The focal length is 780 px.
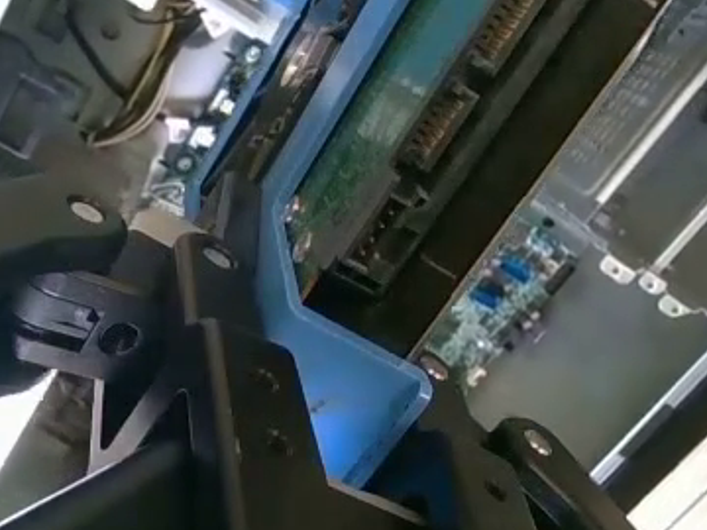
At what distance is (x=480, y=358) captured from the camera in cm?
51.5

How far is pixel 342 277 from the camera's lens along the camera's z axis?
0.127 meters

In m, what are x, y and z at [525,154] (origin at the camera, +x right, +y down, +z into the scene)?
(0.026, -0.017, 0.122)

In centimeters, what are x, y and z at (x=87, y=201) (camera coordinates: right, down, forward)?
(-3.8, -0.9, 10.7)

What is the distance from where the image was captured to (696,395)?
35.7 cm

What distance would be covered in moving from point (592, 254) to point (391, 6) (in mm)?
381

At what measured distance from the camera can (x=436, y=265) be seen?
126 mm

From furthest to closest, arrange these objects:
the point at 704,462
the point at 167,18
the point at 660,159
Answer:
the point at 704,462 → the point at 660,159 → the point at 167,18

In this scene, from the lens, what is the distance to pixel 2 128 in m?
0.276

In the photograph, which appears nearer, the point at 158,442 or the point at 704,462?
the point at 158,442

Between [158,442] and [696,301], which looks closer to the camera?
[158,442]

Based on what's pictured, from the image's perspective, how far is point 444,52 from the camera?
12.2 cm

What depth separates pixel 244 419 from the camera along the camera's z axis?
8.1cm

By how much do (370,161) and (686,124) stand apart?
40.6 centimetres

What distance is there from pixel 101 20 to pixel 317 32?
0.277m

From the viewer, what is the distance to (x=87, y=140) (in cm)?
40.8

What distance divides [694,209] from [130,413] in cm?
29.8

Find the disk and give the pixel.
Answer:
[460,52]
